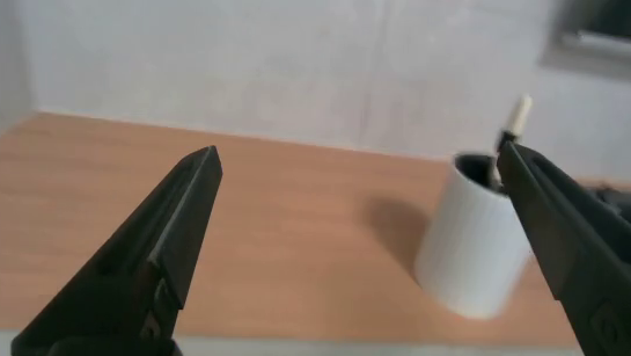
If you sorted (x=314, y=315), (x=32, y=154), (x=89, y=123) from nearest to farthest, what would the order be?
(x=314, y=315) → (x=32, y=154) → (x=89, y=123)

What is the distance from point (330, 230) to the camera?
65.7 centimetres

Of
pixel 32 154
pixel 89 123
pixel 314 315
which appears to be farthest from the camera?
pixel 89 123

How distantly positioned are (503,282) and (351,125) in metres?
0.57

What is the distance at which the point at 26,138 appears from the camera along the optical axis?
758 mm

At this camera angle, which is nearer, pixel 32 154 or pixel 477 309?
pixel 477 309

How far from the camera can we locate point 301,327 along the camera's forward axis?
470 mm

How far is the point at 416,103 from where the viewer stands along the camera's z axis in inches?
37.16

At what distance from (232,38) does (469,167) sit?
0.59 m

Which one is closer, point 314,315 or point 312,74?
point 314,315

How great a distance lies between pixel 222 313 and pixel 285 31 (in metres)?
0.62

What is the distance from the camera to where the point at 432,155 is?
1025mm

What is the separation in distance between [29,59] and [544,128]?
4.206ft

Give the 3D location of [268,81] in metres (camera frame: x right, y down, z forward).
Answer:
(-0.112, -0.227, 0.890)

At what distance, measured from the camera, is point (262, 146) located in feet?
2.99

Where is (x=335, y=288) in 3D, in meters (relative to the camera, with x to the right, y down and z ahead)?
(0.028, 0.158, 0.536)

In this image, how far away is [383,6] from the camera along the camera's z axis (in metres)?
0.82

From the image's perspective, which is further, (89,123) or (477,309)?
(89,123)

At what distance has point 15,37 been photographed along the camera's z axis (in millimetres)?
782

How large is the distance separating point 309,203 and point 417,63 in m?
0.45

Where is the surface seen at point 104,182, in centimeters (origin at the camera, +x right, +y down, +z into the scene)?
(-37.1, 0.8, 67.3)

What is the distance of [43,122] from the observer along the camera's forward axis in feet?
2.74

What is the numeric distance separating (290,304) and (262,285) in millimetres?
49
